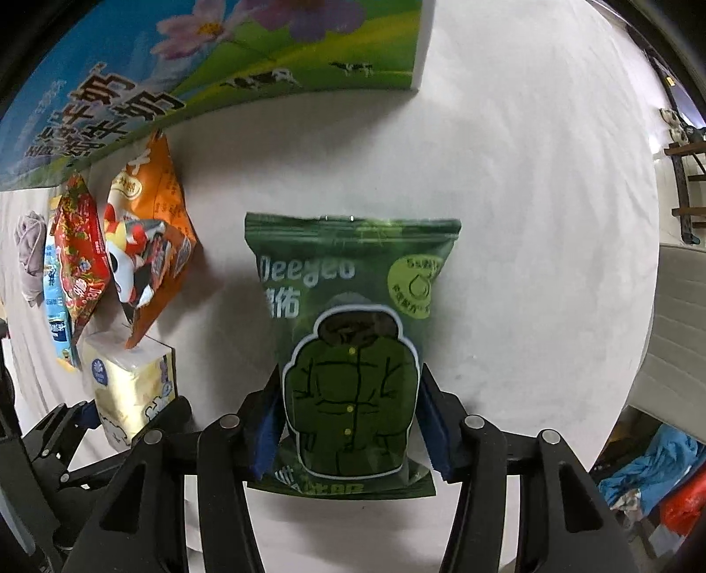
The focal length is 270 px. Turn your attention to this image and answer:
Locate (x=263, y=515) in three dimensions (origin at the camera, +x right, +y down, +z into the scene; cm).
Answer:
(-6.8, 16.6, 14.9)

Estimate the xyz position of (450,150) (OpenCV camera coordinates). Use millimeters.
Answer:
(42, -62, 100)

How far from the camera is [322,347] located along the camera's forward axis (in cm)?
8.4

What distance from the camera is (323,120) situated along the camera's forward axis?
10.3cm

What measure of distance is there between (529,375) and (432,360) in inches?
2.17

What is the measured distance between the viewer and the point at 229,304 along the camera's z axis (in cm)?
12.5

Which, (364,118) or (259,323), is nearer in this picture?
(364,118)

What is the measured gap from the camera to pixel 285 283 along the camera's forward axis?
0.271ft

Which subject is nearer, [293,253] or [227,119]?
[293,253]

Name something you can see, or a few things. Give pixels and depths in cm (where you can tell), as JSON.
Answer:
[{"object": "green snack bag", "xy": [353, 352], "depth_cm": 8.4}, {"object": "worktop", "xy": [529, 220], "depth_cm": 10.0}, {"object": "printed carton", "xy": [220, 57]}]

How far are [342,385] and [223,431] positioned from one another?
0.136 ft

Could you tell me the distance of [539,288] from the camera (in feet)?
0.34

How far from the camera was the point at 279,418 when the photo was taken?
0.09 m

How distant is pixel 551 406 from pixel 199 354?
20.1cm

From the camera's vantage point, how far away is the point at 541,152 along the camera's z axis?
3.61 inches

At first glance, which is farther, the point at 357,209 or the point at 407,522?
the point at 407,522

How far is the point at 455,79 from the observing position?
0.09 m

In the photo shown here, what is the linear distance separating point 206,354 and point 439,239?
0.421 feet
